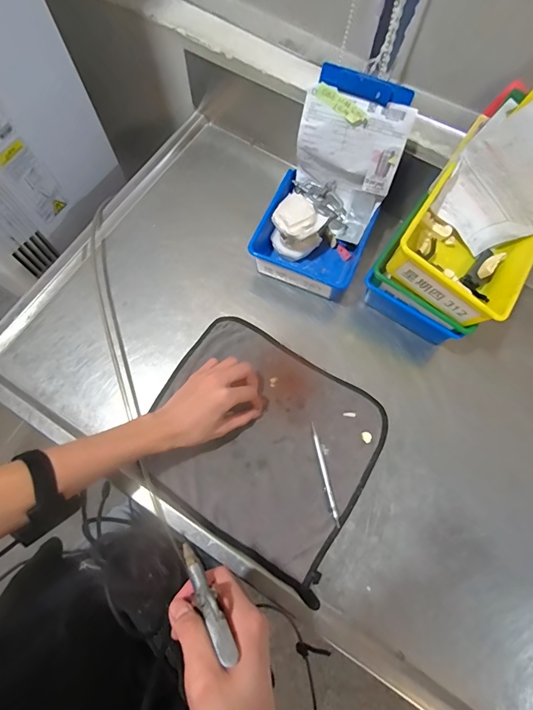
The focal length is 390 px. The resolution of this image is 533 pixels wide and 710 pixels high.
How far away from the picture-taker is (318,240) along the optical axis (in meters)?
0.620

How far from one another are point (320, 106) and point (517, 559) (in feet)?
2.121

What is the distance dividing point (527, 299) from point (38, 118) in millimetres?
815

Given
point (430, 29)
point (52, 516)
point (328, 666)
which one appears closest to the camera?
point (52, 516)

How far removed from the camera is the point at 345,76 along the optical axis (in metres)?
0.492

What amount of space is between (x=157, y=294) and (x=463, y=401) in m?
0.482

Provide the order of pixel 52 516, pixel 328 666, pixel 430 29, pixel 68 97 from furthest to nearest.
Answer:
pixel 328 666
pixel 68 97
pixel 430 29
pixel 52 516

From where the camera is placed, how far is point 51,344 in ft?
1.899

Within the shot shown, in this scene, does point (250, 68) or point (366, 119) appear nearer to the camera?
point (366, 119)

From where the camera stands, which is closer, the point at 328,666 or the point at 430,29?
the point at 430,29

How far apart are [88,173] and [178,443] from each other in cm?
55.1

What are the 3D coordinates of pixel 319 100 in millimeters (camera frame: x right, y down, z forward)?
(70, -339, 519)

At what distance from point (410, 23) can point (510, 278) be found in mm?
345

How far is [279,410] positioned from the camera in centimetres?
54.7

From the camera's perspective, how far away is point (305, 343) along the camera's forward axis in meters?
0.588

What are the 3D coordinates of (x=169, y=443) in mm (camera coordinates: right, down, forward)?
(-114, 104, 460)

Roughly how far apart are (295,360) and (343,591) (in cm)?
30.2

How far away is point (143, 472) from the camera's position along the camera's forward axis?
0.516 metres

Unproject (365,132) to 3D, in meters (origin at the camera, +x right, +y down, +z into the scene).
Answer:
(0.132, -0.300, 0.524)

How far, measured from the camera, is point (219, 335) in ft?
1.907

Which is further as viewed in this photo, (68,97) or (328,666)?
(328,666)

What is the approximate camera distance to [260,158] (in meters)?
0.709

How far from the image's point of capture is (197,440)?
0.475 meters
